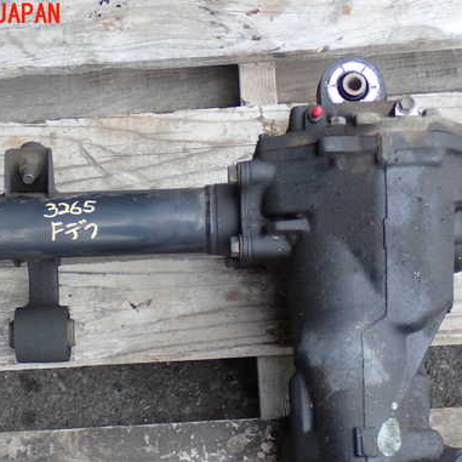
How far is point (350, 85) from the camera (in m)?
1.094
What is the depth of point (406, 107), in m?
1.072
